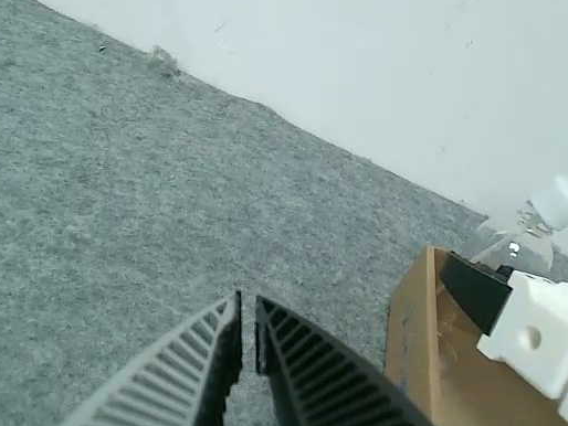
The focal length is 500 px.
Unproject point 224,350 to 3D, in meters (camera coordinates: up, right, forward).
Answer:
(-0.030, -0.013, 0.108)

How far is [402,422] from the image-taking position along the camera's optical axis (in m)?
0.082

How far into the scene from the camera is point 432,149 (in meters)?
0.527

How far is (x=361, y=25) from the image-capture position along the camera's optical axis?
0.461m

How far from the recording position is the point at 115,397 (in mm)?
86

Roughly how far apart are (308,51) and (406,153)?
15.1 cm

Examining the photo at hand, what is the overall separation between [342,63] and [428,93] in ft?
0.294

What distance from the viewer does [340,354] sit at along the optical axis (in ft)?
0.334

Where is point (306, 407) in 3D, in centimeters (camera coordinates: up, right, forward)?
(-3.5, 0.4, 8.9)

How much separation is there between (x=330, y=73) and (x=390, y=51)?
0.199 ft

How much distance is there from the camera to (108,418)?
0.083 m

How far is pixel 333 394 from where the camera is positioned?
9.2 centimetres

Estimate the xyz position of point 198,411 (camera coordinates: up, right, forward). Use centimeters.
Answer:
(-3.4, -1.5, 8.5)

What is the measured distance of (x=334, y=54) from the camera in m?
0.484

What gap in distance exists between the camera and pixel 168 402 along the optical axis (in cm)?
8.6
